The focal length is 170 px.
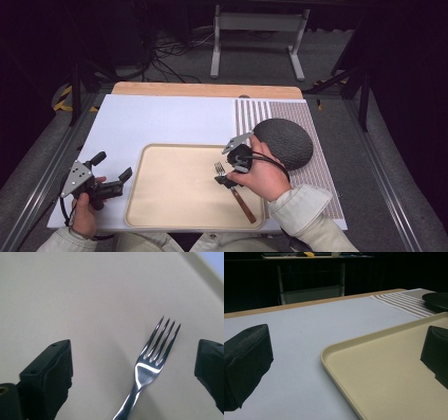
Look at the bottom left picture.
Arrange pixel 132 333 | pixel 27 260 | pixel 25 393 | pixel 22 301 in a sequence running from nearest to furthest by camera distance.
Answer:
pixel 25 393 < pixel 132 333 < pixel 22 301 < pixel 27 260

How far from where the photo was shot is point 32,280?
0.224 meters

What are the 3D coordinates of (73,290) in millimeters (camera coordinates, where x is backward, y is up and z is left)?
(-214, 56, 47)

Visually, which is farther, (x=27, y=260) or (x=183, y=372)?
(x=27, y=260)

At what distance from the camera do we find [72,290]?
214 mm

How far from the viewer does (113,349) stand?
0.605ft

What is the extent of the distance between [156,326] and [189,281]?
7.4 centimetres

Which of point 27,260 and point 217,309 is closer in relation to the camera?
point 217,309

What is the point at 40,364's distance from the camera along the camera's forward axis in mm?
70

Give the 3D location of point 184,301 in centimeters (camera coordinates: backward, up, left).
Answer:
(-20.1, 4.1, -8.6)

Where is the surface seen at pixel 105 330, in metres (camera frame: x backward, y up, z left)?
(-0.191, 0.006, 0.007)

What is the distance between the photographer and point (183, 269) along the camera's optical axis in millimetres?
216

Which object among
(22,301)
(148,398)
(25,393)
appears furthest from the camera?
(22,301)

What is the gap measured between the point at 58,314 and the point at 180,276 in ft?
0.511

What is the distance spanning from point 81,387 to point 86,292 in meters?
0.113

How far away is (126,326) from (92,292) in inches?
2.39

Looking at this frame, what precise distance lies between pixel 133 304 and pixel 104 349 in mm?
63

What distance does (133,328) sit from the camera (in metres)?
0.192

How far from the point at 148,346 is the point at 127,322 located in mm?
36

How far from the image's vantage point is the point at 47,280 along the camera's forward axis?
0.222 metres

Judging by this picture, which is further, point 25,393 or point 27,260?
point 27,260

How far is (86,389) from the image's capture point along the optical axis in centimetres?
17.1

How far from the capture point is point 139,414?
0.163 m
